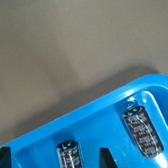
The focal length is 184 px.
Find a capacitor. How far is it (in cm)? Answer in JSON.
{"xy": [69, 161], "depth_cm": 23.5}
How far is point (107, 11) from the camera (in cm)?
22.8
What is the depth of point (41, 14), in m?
0.235
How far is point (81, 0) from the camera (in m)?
0.228
